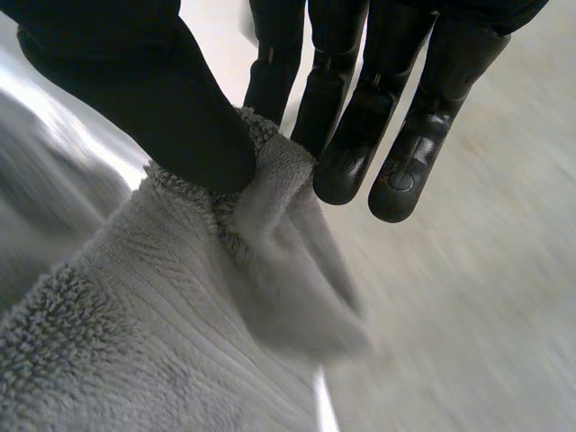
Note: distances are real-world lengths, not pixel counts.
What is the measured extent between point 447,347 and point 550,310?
0.149 meters

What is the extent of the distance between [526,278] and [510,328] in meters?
0.077

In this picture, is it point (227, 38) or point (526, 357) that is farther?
point (227, 38)

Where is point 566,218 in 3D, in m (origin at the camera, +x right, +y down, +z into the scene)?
(0.424, 0.008, 0.529)

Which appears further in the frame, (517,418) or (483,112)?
(483,112)

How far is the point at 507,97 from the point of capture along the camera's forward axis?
0.647 metres

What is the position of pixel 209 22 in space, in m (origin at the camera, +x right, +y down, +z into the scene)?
(-0.155, -0.389, 0.721)

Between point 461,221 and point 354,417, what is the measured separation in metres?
0.360

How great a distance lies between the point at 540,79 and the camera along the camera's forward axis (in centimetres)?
63.2

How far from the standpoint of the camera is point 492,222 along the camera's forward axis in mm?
572

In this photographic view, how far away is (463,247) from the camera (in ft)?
1.893

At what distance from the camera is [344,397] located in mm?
565

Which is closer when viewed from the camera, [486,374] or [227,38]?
[486,374]

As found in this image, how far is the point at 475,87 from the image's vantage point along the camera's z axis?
68.2 centimetres

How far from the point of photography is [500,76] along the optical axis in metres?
0.670

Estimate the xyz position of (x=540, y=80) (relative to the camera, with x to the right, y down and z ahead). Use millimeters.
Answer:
(460, -239, 632)

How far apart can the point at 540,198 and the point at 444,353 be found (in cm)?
28.7

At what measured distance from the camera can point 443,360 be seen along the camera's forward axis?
52.6 cm

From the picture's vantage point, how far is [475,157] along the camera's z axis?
62.6 centimetres

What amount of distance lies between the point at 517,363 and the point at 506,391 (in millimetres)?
41

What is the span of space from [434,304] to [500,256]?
12.6 centimetres
